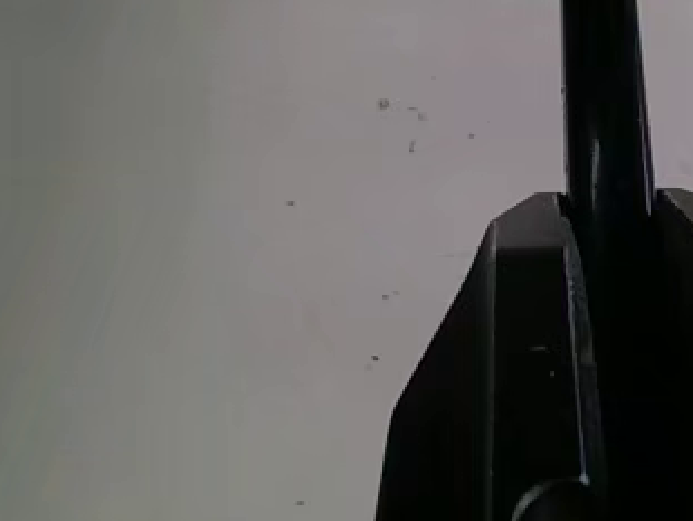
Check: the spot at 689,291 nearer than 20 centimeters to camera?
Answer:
Yes.
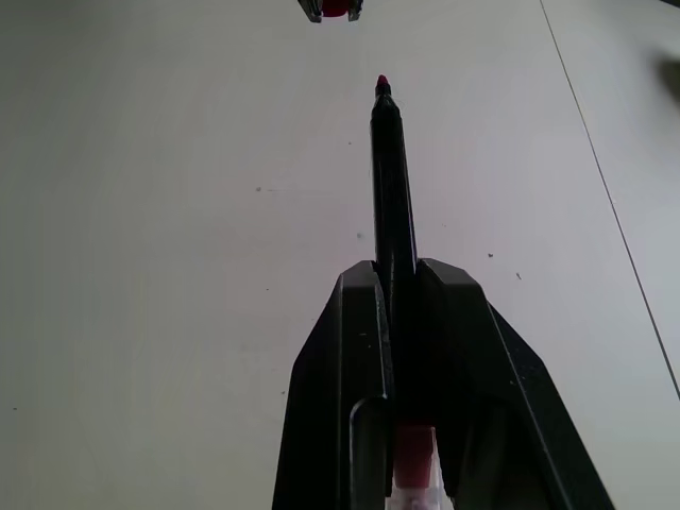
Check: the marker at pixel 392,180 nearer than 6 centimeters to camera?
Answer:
No.
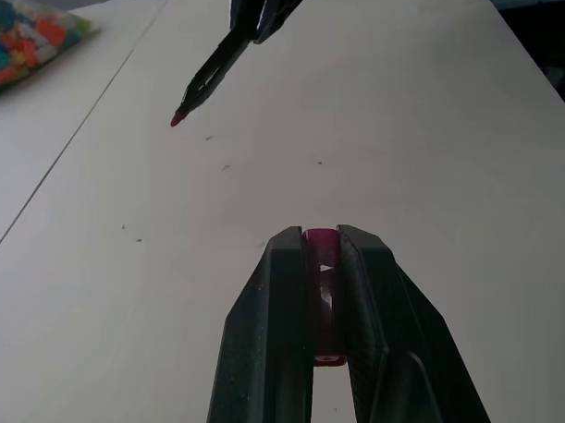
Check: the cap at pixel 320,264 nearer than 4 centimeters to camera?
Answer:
No.
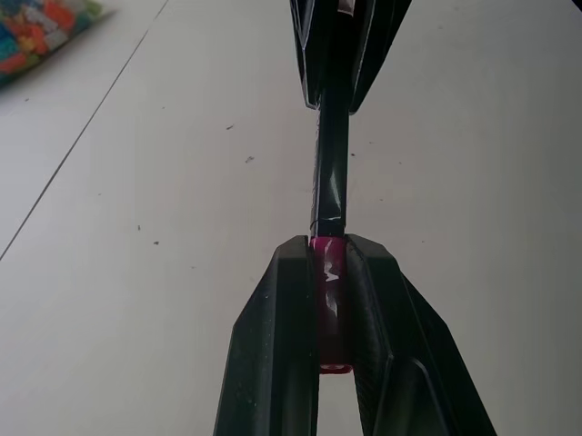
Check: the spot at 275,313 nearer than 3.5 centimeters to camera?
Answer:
No.
